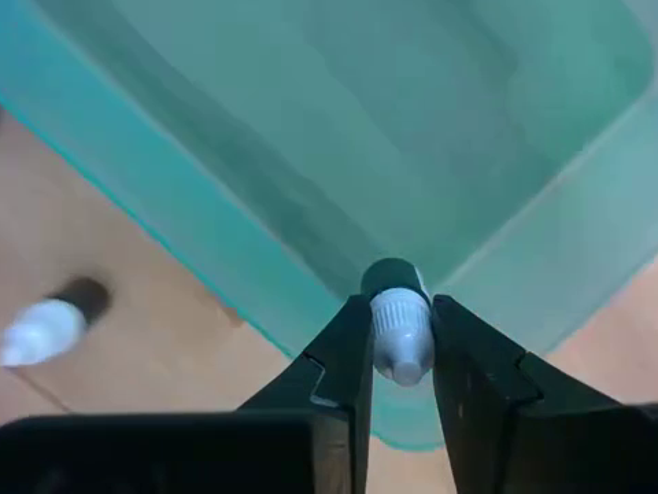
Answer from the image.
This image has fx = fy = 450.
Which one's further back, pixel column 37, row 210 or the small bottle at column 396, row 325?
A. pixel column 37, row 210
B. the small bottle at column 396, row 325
A.

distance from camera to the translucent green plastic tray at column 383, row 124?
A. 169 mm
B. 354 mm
A.

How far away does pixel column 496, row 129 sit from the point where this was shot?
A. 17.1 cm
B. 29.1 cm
A.

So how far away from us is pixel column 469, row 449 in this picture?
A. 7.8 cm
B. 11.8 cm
A.

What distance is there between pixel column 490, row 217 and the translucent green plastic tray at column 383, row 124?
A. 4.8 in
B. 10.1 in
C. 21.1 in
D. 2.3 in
D.

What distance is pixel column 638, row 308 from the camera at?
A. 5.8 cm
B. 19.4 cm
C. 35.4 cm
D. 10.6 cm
B.

